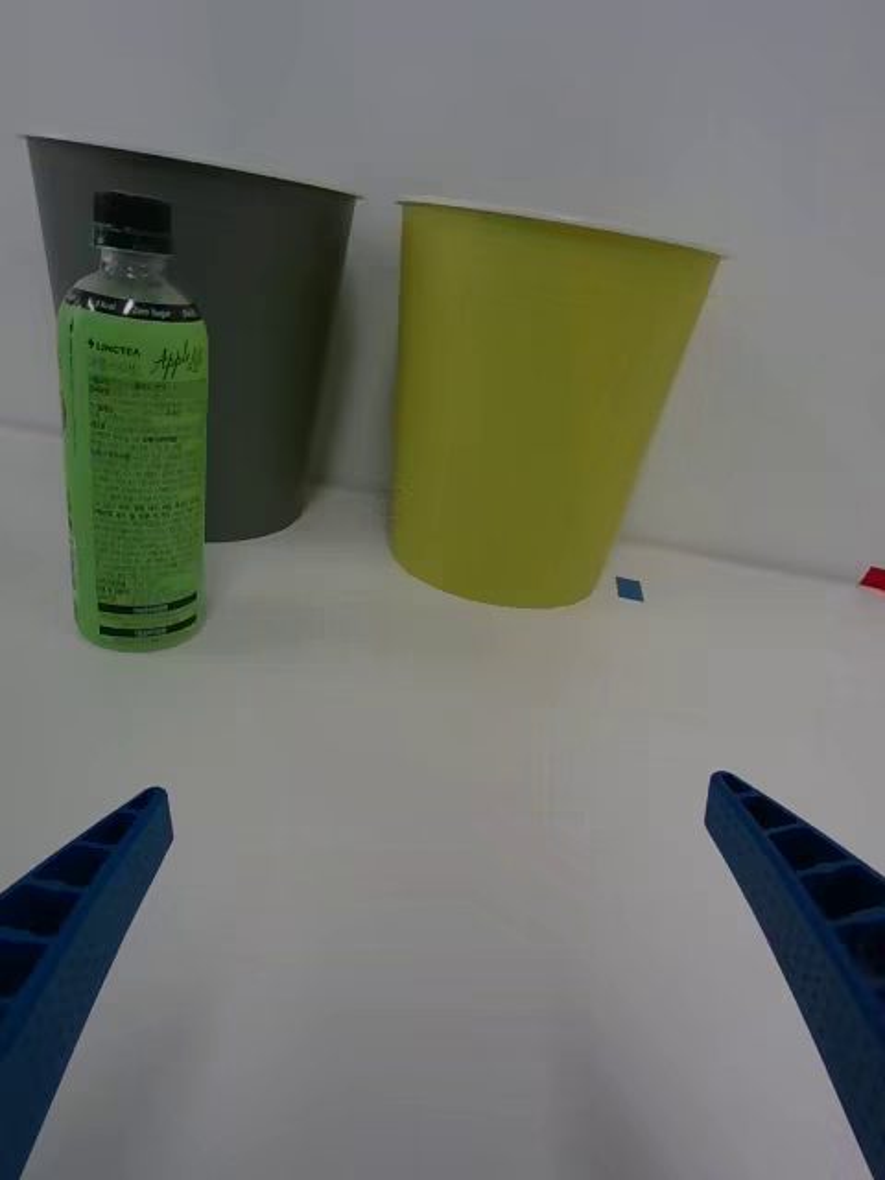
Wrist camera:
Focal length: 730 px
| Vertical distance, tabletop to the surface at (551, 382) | 14.8cm |
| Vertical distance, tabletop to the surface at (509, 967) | 0.0cm |
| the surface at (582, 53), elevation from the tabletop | 33.7cm |
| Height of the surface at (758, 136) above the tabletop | 31.0cm |
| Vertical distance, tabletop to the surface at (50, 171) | 20.9cm |
